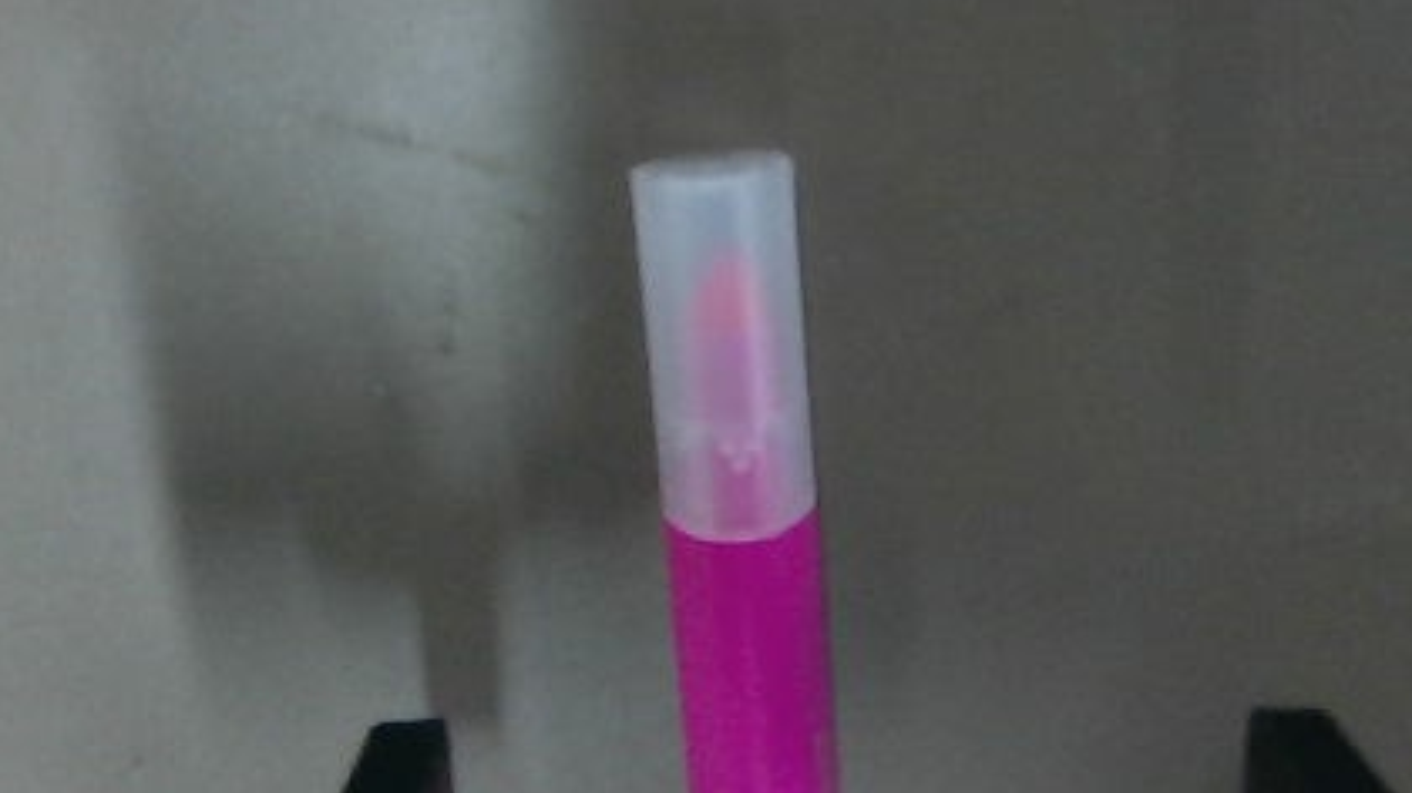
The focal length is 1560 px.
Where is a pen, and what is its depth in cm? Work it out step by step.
Pixel: (717, 216)
Edges: (673, 592), (821, 581)
Apparent span = sqrt((821 - 673)**2 + (592 - 581)**2) = 148 px
Physical span ~ 1.5 cm
Depth = focal length * physical span / apparent span = 1560 * 1.5 / 148 = 15.8 cm
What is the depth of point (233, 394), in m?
0.160
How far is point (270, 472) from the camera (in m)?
0.162
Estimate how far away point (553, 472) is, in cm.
16.3
